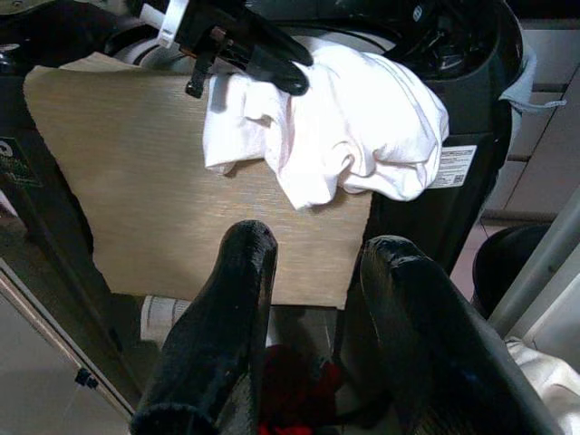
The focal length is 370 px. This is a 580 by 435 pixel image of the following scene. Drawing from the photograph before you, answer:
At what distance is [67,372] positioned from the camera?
566mm

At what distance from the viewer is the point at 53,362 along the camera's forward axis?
53.9 centimetres

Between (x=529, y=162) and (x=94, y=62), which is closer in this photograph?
(x=94, y=62)

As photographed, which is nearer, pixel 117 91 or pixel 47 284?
pixel 117 91

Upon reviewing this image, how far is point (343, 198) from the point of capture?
13.85 inches

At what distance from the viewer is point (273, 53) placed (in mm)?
265

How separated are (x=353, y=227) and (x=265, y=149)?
12.4 centimetres

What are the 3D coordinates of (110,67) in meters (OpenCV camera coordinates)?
(-0.171, -0.138, 0.341)

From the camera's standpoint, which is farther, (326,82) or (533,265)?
(533,265)

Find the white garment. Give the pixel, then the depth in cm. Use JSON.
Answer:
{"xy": [349, 136], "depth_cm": 28.2}

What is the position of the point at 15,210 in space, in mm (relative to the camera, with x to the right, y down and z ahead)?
(-332, -4, 434)

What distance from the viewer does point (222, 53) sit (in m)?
0.259

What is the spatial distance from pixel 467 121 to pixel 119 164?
32.4 cm

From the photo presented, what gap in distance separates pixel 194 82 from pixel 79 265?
35.1 centimetres

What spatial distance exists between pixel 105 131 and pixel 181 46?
0.137m

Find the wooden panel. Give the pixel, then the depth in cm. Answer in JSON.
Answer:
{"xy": [146, 173], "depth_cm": 35.1}

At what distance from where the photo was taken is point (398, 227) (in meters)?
0.379

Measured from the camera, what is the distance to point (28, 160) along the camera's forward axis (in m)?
0.378

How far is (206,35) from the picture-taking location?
0.243m
